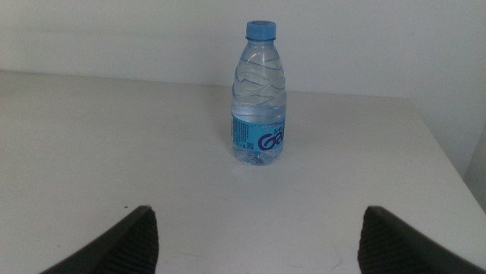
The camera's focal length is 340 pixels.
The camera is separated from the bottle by 38.1 cm.
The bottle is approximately 6.1 cm in width.
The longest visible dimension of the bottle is 16.6 cm.
